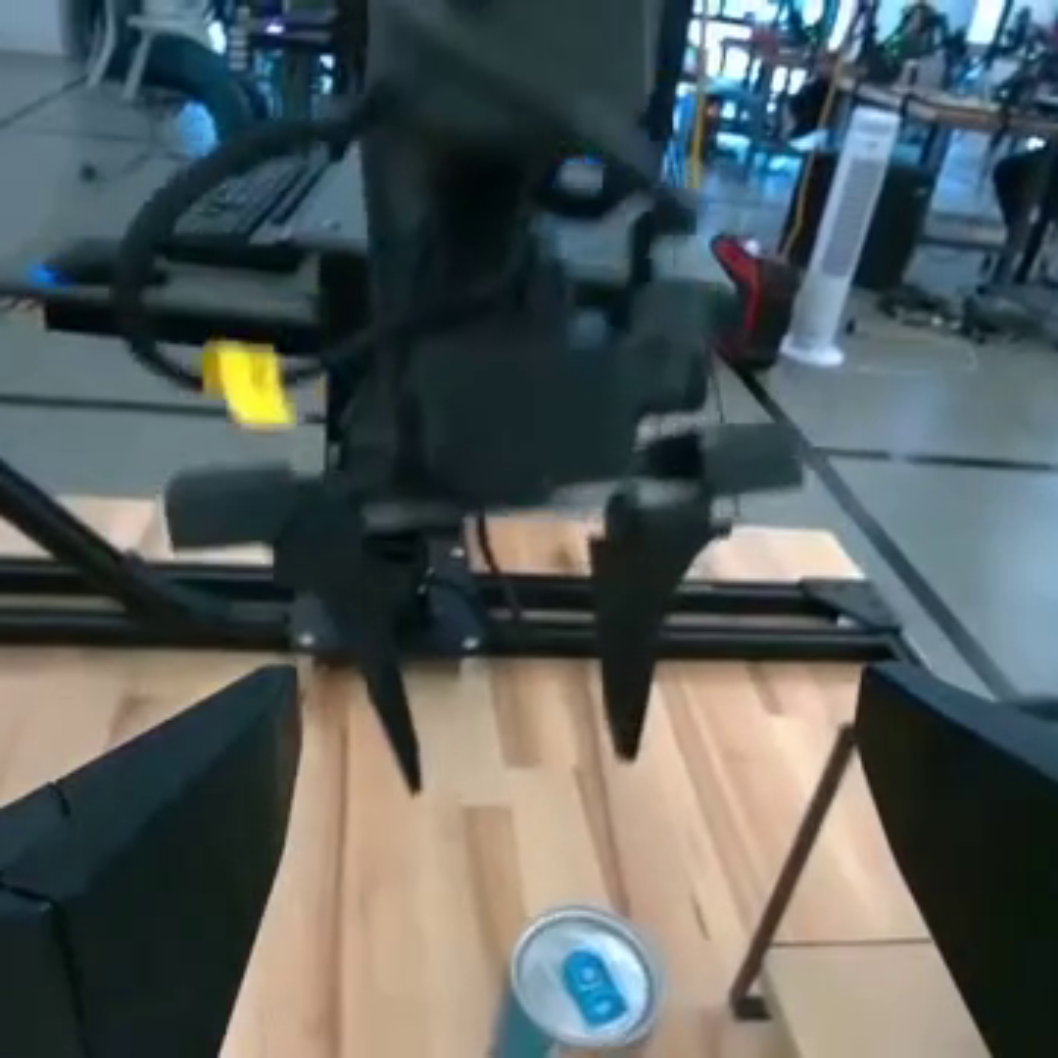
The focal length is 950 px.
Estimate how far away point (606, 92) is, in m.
0.196
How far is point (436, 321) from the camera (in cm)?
24.6
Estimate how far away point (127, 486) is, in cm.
228.9
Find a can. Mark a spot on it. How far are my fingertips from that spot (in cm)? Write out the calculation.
Where the fingertips would meet: pixel (594, 698), depth ≈ 10.9 cm
Can: pixel (583, 988), depth ≈ 31.3 cm
Ahead = object depth - fingertip depth = 31.3 - 10.9 = 20.4 cm
Right of the fingertips ≈ 1.6 cm
Down from the fingertips ≈ 13.1 cm
Total distance = sqrt(ahead^2 + right^2 + down^2) = sqrt(20.4^2 + 1.6^2 + 13.1^2) = 24.3 cm
